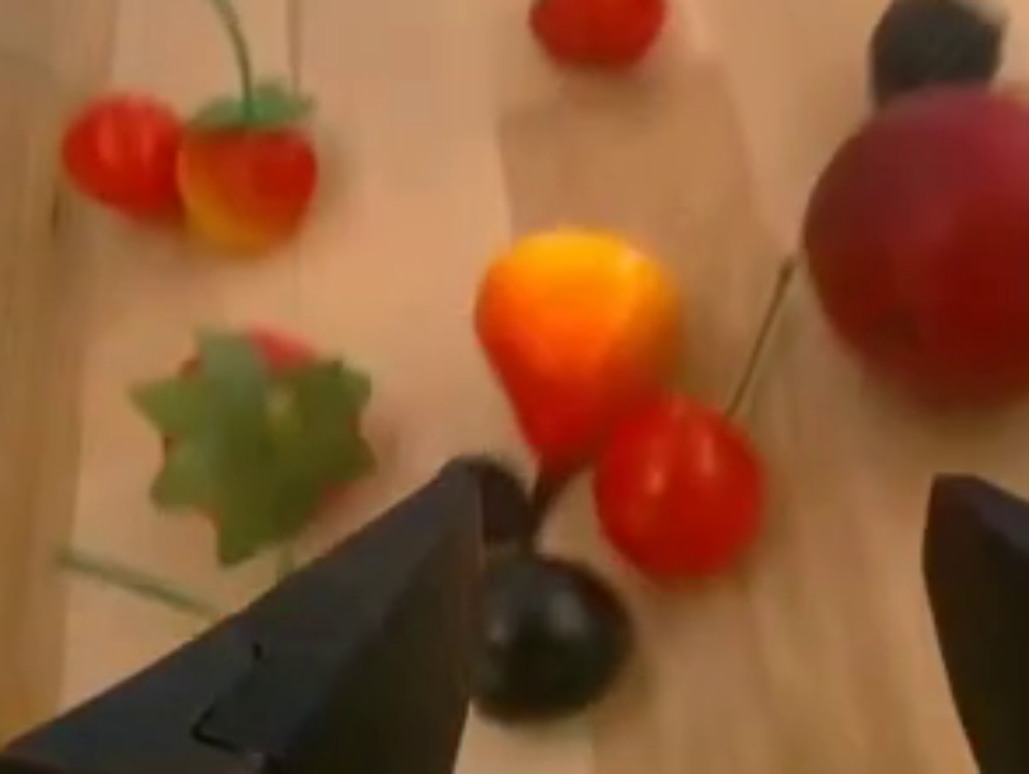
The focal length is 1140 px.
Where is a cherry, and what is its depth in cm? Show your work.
Pixel: (684, 492)
Opposite edges: (636, 407), (719, 573)
Size in the image = √((719 − 636)² + (573 − 407)²) = 186 px
Actual size ≈ 2.7 cm
Depth = focal length × actual size / size in the image = 1140 × 2.7 / 186 = 16.5 cm
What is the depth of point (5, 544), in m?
0.203
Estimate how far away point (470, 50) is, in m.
0.238
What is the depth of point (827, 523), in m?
0.174
